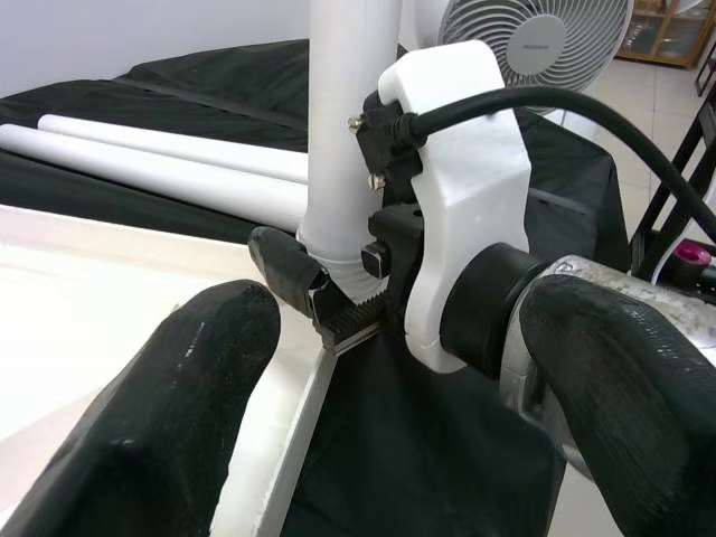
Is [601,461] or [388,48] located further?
[388,48]

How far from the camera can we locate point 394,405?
272 mm

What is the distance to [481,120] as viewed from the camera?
0.149 metres

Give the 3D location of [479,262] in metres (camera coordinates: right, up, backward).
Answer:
(0.040, 0.002, -0.157)

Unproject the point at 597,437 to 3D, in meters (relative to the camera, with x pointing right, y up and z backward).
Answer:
(0.039, -0.028, -0.075)

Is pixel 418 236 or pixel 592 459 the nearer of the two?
pixel 592 459

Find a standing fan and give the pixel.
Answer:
(538, 45)

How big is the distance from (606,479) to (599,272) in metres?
0.072

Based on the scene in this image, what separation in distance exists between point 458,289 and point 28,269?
1.012 feet

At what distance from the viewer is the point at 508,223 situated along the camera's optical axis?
0.541ft

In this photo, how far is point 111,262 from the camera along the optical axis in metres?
0.316

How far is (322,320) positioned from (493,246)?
8.2 cm

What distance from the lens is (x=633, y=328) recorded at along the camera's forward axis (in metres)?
0.070

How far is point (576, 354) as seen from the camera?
3.18 inches

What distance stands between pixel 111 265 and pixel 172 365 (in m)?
0.292

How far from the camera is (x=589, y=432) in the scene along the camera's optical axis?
78mm

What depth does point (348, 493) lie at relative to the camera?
23.5cm

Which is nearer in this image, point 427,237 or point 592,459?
point 592,459
